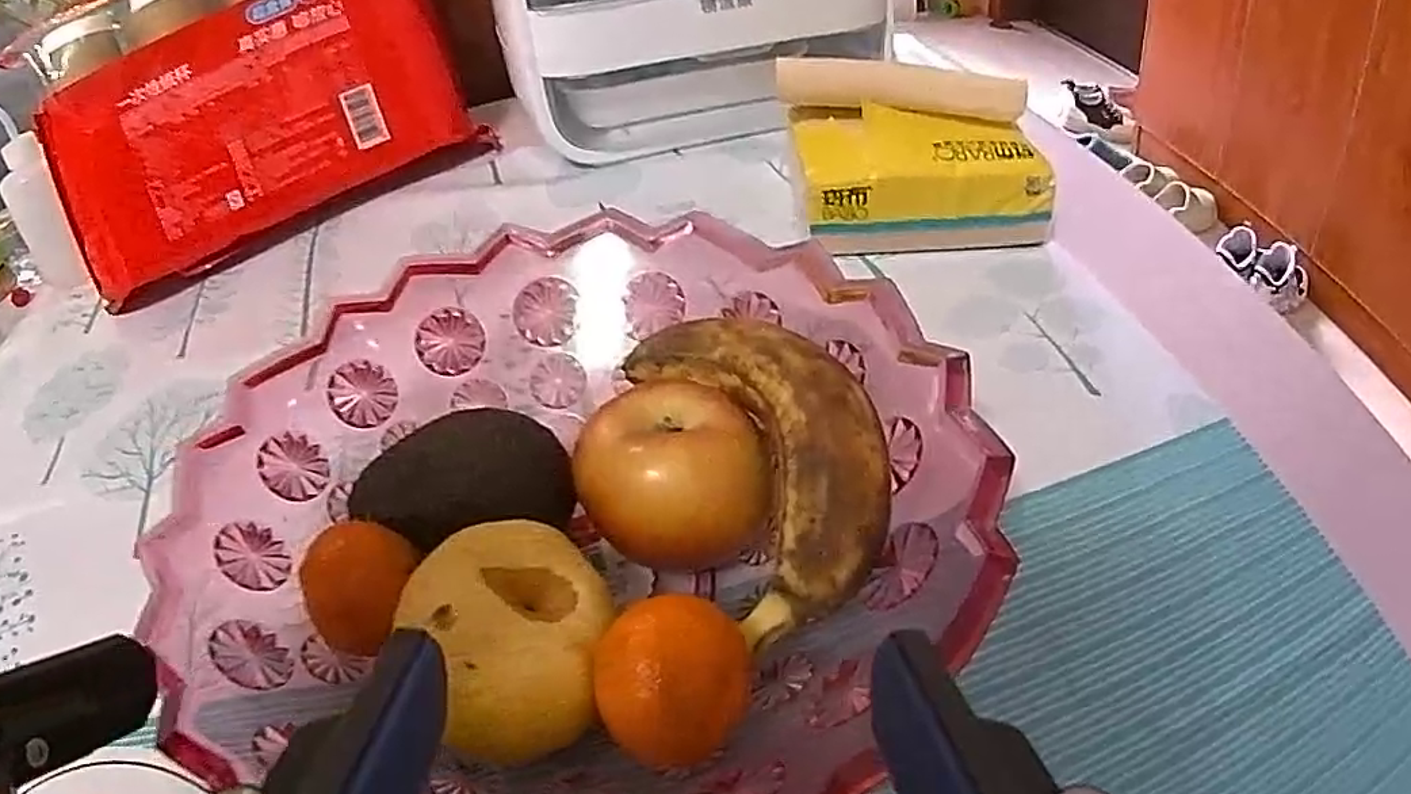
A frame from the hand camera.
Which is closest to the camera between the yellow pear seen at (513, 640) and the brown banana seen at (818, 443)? yellow pear
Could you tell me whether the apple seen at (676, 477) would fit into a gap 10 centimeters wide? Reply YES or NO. YES
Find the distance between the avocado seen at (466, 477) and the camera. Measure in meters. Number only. 0.268
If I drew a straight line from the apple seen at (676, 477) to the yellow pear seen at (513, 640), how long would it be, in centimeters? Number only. 7.3
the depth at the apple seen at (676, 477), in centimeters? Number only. 25.2
